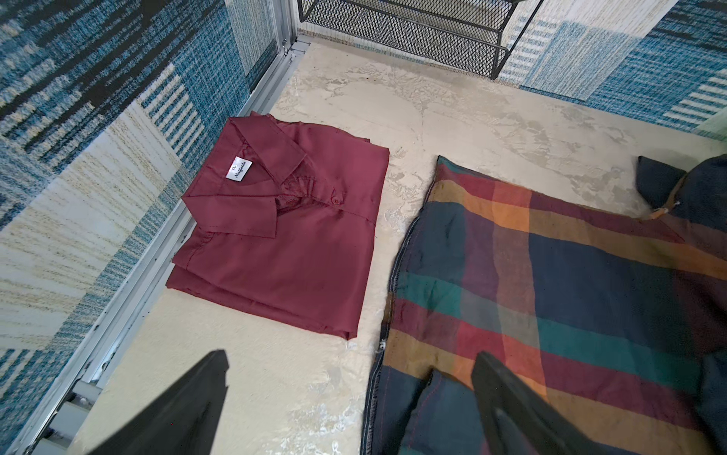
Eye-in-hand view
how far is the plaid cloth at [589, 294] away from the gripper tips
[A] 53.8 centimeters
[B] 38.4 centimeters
B
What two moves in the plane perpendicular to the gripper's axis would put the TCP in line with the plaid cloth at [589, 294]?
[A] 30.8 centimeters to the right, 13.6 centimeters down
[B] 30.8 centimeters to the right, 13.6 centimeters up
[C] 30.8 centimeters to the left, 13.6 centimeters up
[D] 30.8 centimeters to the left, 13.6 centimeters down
A
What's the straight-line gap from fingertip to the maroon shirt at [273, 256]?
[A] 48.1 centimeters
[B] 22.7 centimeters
B
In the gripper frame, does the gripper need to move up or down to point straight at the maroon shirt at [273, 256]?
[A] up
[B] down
B
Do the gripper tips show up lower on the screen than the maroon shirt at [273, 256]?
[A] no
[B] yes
B
